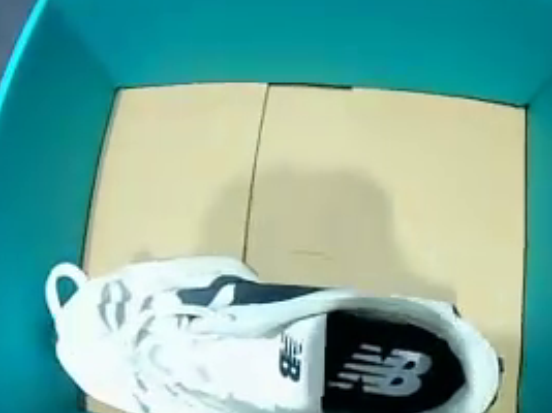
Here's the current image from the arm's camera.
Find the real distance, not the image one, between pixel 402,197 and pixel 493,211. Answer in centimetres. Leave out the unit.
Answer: 7.1
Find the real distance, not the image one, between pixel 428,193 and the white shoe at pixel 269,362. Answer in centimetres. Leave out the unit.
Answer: 18.2
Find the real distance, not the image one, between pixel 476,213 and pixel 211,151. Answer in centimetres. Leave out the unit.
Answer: 21.1
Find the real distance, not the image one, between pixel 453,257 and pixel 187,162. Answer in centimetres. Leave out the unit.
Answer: 22.0
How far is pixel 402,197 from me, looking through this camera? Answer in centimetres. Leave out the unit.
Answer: 31.6
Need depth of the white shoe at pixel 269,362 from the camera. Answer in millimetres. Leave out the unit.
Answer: 205
